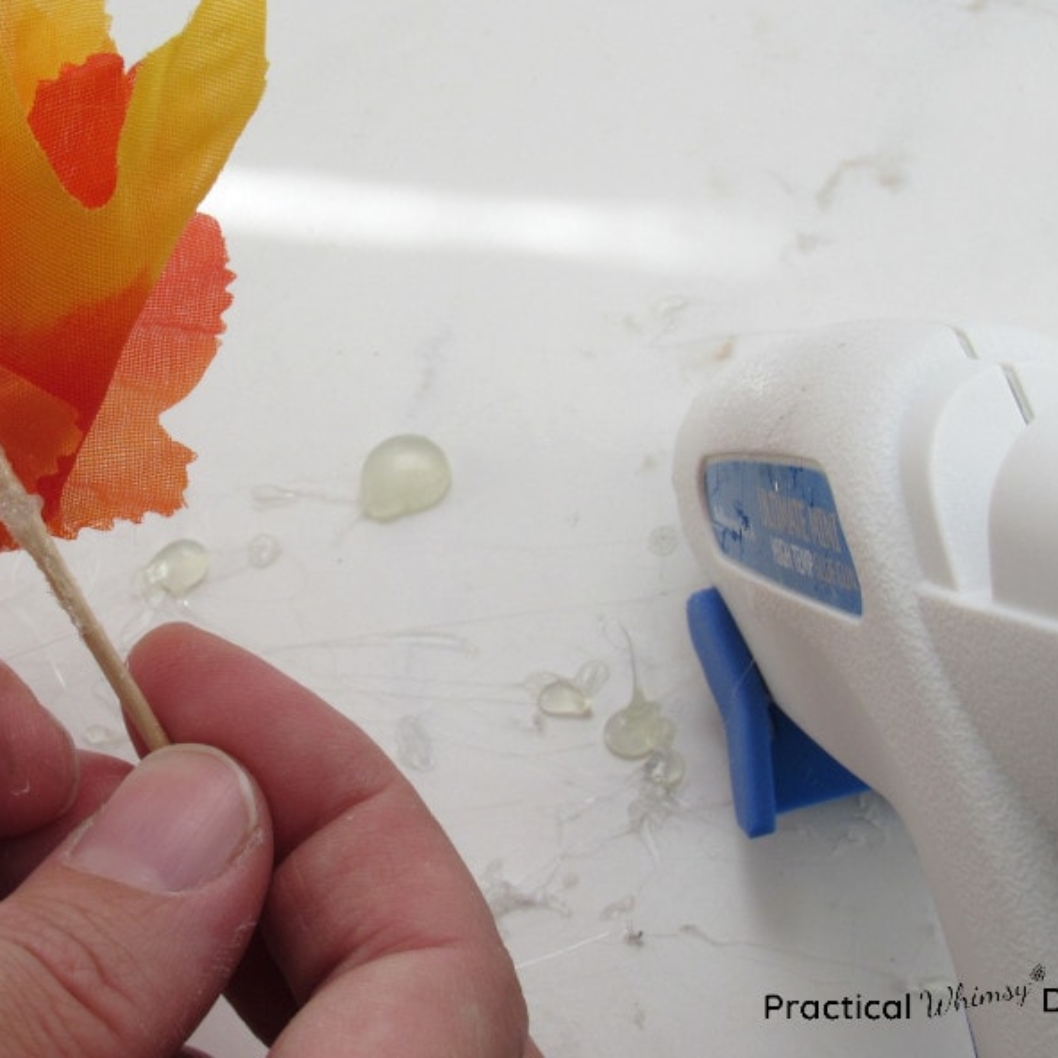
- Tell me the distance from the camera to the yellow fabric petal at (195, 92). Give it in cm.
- 15.2 cm or so.
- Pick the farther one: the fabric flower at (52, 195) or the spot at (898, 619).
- I think the spot at (898, 619).
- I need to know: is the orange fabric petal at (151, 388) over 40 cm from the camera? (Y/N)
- N.
